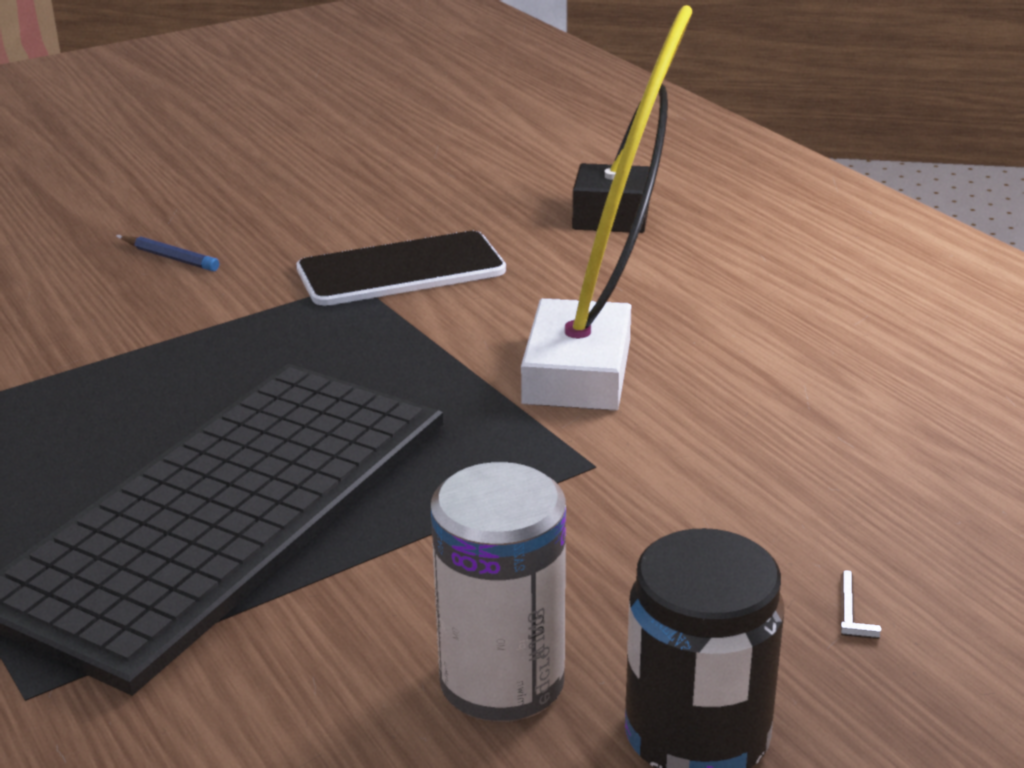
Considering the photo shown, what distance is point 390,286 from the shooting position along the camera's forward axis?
1.167 m

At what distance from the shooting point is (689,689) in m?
0.698

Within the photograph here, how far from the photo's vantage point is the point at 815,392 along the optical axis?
1.041m

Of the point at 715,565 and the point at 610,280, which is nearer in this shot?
the point at 715,565

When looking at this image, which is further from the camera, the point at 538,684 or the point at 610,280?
the point at 610,280

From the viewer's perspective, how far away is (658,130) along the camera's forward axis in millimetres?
1111

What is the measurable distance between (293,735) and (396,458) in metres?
0.241

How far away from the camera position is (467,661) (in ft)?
2.458

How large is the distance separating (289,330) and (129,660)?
1.258 feet

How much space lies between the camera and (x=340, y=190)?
4.418 ft

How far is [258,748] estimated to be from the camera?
757mm

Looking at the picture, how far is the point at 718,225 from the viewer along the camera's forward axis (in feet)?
4.180

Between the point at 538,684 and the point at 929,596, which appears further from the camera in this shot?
the point at 929,596

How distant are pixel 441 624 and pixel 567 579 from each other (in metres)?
0.133

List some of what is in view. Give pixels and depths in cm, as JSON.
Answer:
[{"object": "jar", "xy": [703, 650], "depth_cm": 68.5}, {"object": "phone", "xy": [399, 267], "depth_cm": 119.4}]

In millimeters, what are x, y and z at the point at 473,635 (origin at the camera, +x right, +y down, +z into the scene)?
(-19, 124, 738)

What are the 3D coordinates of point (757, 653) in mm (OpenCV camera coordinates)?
(113, 125, 692)

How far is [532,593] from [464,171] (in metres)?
0.720
